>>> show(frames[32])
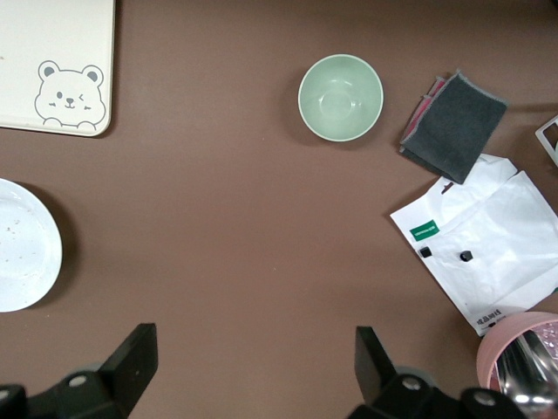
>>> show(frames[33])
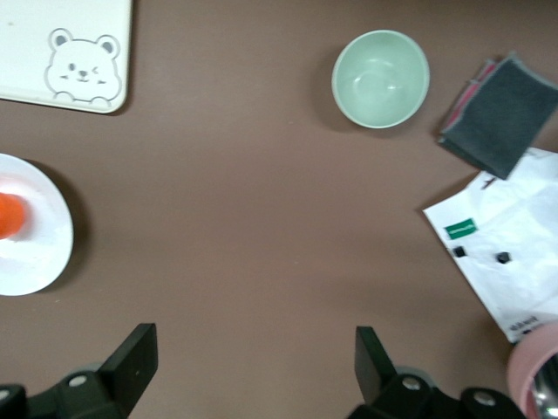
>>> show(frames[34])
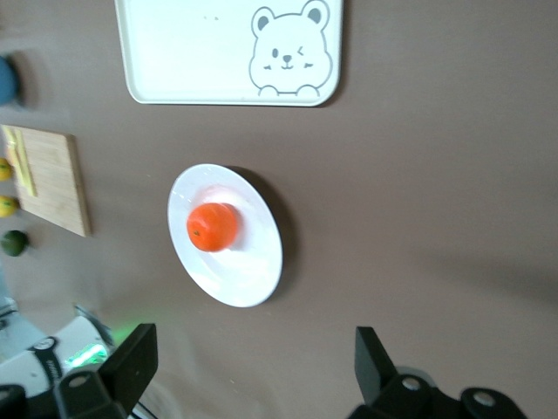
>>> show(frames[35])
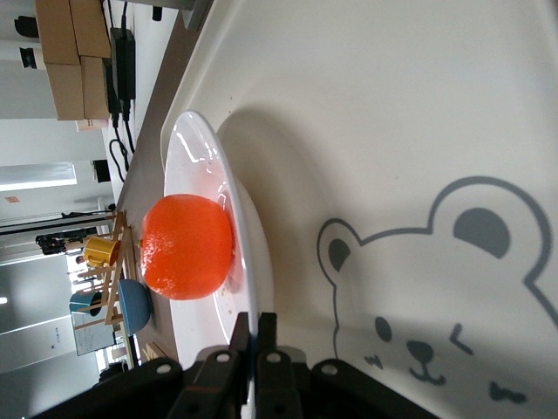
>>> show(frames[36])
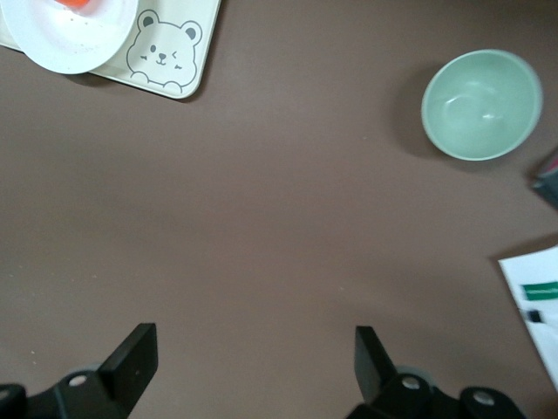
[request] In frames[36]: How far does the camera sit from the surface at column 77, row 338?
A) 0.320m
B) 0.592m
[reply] B
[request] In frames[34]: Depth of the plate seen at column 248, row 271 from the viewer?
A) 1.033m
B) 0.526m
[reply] B
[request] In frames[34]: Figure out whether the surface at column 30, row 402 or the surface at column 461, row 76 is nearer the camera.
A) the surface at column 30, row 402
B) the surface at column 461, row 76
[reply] A
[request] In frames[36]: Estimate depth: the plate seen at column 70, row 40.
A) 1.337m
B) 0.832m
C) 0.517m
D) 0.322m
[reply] C
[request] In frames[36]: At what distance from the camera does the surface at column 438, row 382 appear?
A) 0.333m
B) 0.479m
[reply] B
